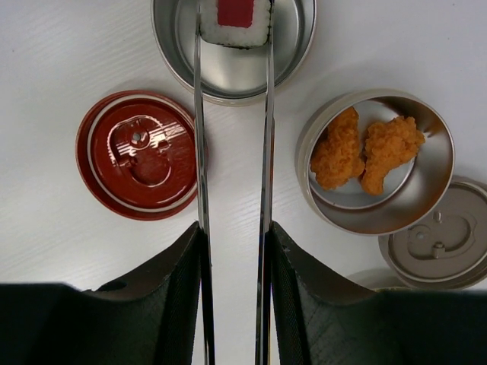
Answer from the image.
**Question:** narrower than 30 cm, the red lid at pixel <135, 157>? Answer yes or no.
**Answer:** yes

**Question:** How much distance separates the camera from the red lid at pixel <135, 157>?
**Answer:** 27.5 cm

